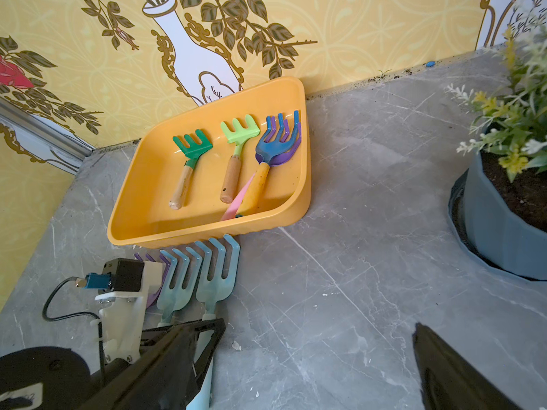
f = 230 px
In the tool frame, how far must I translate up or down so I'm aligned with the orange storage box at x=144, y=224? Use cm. Down 13.6 cm.
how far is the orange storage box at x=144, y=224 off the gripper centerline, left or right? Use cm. Left 28.7 cm.
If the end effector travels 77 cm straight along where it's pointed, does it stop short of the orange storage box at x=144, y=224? No.
